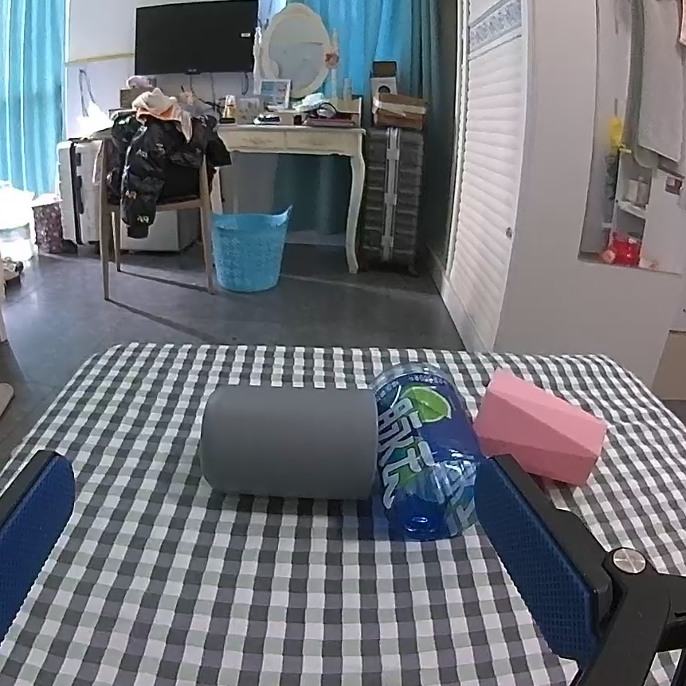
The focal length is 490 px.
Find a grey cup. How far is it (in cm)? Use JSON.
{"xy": [288, 444], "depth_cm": 27.2}
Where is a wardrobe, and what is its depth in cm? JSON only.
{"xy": [531, 131], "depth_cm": 103.0}
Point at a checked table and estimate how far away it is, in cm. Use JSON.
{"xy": [260, 633], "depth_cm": 20.7}
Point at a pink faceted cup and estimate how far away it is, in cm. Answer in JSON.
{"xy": [540, 438], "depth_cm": 29.0}
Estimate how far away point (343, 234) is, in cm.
266.9
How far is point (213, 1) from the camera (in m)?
2.336
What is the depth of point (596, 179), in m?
1.061
